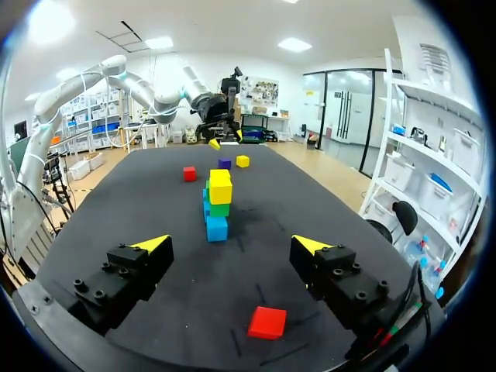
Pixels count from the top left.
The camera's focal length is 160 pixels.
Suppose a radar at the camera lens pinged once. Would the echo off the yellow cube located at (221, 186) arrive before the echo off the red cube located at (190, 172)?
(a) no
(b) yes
(b) yes

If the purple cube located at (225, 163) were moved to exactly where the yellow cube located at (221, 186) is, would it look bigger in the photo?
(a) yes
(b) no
(a) yes

